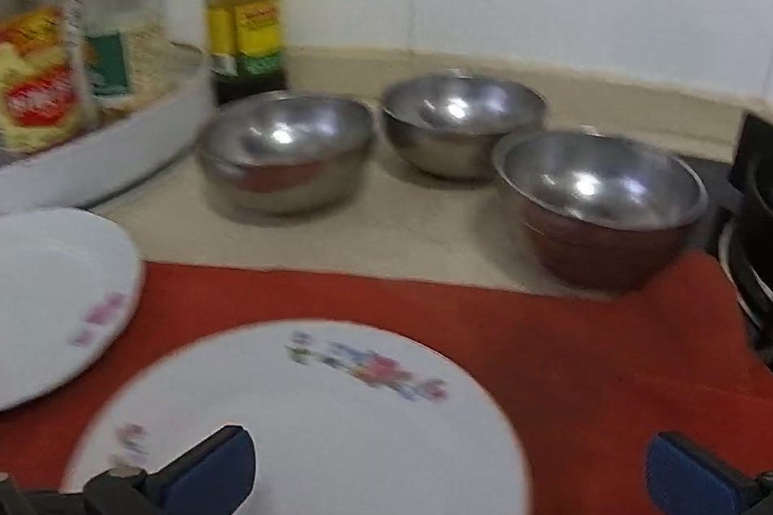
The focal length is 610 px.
Could you tell me the width of the steel bowl located at (555, 183)?
(A) 14 centimeters
(B) 9 centimeters
(C) 20 centimeters
(B) 9 centimeters
How far away from the viewer does the red cloth located at (587, 380) sit?
(A) 7 centimeters
(B) 13 centimeters
(C) 4 centimeters
(D) 25 centimeters
(D) 25 centimeters
Which is closer to the camera if you compare the steel bowl located at (555, 183) and the sauce bottle located at (246, 39)?
(A) the steel bowl
(B) the sauce bottle
(A) the steel bowl
